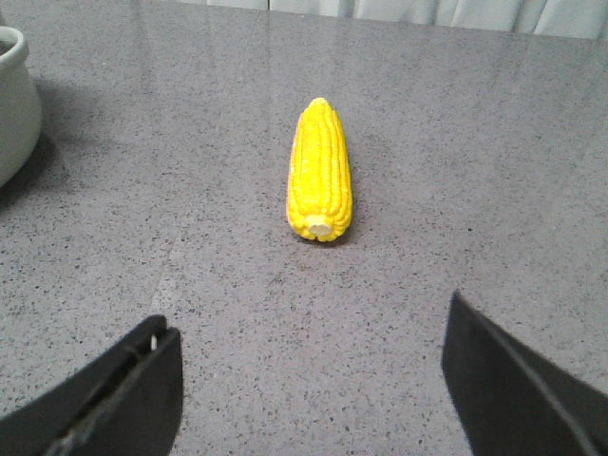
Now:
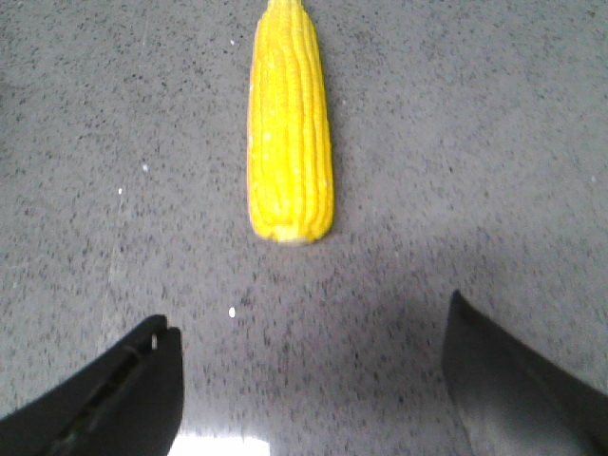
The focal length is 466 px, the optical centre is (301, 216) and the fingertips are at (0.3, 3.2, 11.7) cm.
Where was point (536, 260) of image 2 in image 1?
[514, 273]
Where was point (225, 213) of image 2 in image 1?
[266, 224]
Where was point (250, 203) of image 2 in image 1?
[288, 203]
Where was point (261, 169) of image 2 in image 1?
[300, 178]
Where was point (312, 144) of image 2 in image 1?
[337, 168]
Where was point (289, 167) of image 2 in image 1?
[321, 176]
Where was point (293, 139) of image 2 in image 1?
[324, 162]
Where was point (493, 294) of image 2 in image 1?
[481, 291]
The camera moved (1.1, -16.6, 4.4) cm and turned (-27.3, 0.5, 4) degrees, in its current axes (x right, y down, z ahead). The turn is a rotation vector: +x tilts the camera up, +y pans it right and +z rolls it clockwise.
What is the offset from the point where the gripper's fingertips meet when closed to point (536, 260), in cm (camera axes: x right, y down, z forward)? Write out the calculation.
Same point in image 1: (514, 273)
Lens distortion: small
Without the rotation = (514, 273) rotated by (27.3, -0.5, -4) degrees = (518, 27)
Parallax in y = 27 - 260 = -233 px
Pixels from centre = 27 - 216 = -189 px
Depth = (focal length · move down - pixels from centre · move ahead) / parallax = (466 · (-16.6) - (-189) · 4.4) / (-233) = (-7735.6 - (-831.6)) / (-233) = -6904 / (-233) = 29.6 cm
Right of the camera ≈ 14.8 cm
Down from the camera ≈ 2.8 cm
Offset = (right, down, depth) - fingertips = (14.8, 2.8, 29.6) - (0.3, 3.2, 11.7) = (14.5, -0.4, 17.9) cm
Between the fingers? no
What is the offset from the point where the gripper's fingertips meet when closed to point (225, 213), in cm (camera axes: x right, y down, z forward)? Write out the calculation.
Same point in image 1: (266, 224)
Lens distortion: small
Without the rotation = (266, 224) rotated by (27.3, -0.5, -4) degrees = (250, -11)
Parallax in y = -11 - 213 = -224 px
Pixels from centre = -11 - 216 = -227 px
Depth = (focal length · move down - pixels from centre · move ahead) / parallax = (466 · (-16.6) - (-227) · 4.4) / (-224) = (-7735.6 - (-998.8)) / (-224) = -6736.8 / (-224) = 30.1 cm
Right of the camera = (x - centre x) · depth / focal length = (225 - 301) · 30.1 / 466 = -4.9 cm
Down from the camera = (y - centre y) · depth / focal length = (213 - 216) · 30.1 / 466 = -0.2 cm
Offset = (right, down, depth) - fingertips = (-4.9, -0.2, 30.1) - (0.3, 3.2, 11.7) = (-5.2, -3.4, 18.4) cm
Between the fingers? no
